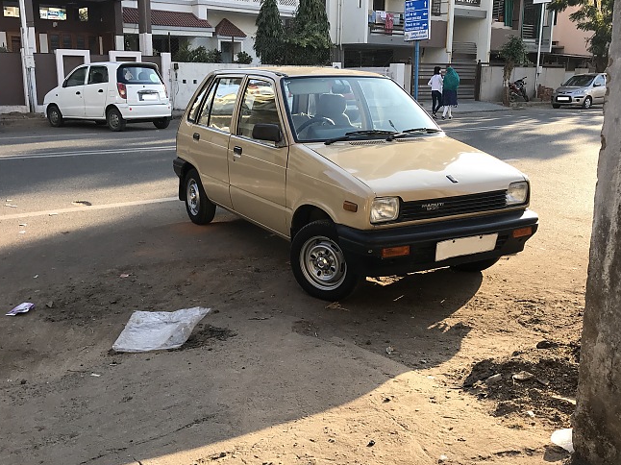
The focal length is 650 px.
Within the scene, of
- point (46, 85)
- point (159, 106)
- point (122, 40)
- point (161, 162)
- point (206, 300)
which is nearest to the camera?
point (206, 300)

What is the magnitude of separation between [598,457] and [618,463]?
9 cm

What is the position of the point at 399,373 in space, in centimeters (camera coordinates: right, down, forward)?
(52, 83, 383)

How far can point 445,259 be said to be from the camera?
4.70m

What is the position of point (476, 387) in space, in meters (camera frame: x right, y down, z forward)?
(0.92, 0.86, 3.63)

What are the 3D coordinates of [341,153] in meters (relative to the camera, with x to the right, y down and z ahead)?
(0.24, -0.62, 5.08)

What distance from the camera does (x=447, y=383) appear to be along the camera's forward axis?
3.71 metres

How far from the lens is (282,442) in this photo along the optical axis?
3.08 m

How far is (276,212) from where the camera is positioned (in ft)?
18.1

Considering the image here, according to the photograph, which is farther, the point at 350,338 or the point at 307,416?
the point at 350,338

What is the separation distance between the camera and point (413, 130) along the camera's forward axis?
5.78 meters

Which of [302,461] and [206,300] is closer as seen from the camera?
[302,461]

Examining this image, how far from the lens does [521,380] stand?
142 inches

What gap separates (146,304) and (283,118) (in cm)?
190

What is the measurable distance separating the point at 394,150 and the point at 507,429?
264cm

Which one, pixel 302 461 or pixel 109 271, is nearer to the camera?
pixel 302 461

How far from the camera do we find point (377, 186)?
14.9ft

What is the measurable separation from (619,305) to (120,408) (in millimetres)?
2495

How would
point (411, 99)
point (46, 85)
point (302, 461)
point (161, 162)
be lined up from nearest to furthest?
point (302, 461) → point (411, 99) → point (161, 162) → point (46, 85)

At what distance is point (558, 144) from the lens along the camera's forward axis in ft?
47.6

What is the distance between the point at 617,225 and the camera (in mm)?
2582

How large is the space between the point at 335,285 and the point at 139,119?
13317 mm

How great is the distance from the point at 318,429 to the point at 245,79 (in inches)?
155
